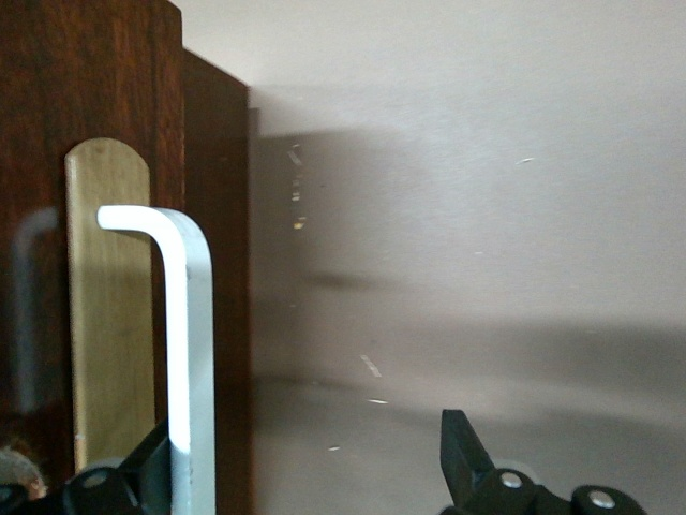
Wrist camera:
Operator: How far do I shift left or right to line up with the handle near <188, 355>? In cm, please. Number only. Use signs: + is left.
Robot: +3.6
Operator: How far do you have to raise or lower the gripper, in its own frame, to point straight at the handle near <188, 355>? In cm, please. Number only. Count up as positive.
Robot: +3.9
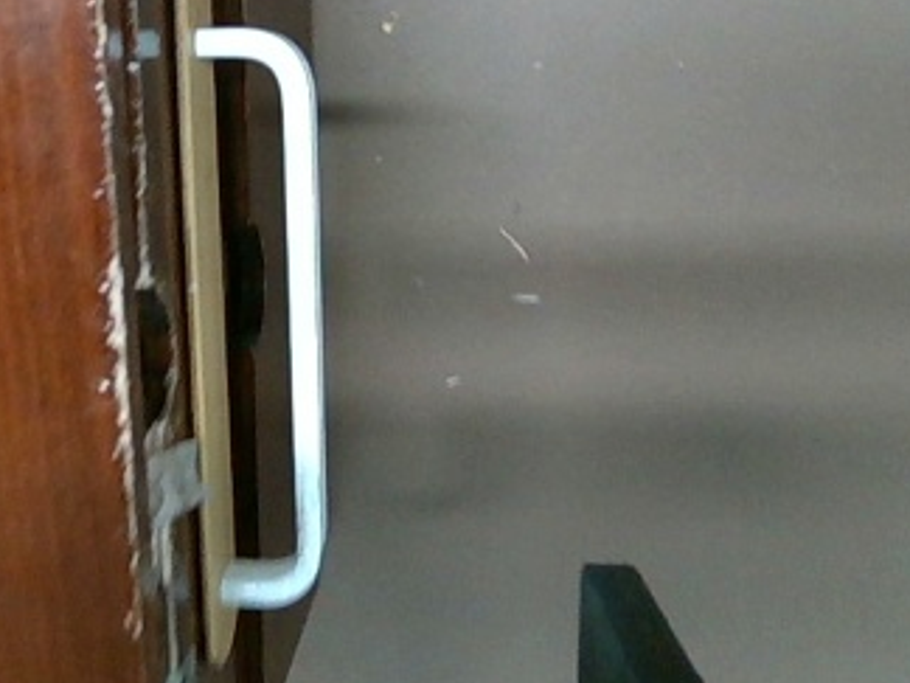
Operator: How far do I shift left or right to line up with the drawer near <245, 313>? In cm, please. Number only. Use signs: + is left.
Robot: +1.5
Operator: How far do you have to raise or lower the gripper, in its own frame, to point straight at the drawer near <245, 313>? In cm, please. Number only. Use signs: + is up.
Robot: +0.7
